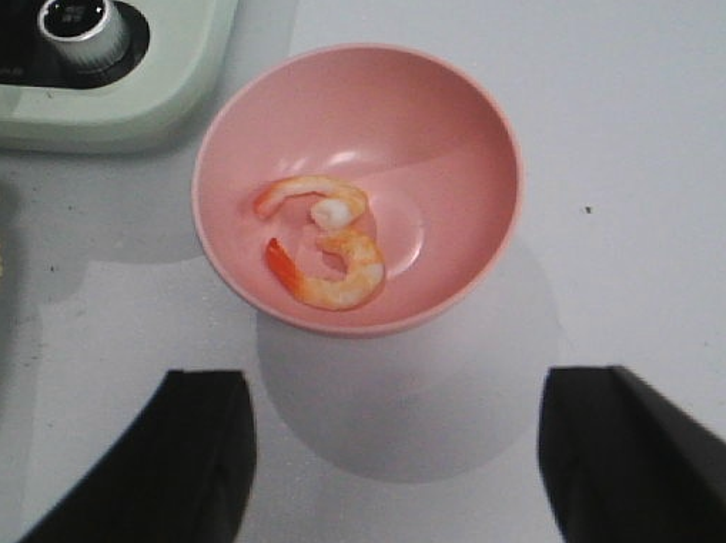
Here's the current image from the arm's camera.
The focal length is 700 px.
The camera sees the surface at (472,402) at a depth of 0.306 m.
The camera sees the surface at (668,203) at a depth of 0.334 m.
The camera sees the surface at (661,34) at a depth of 0.373 m.
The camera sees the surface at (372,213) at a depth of 0.334 m.
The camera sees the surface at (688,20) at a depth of 0.375 m.
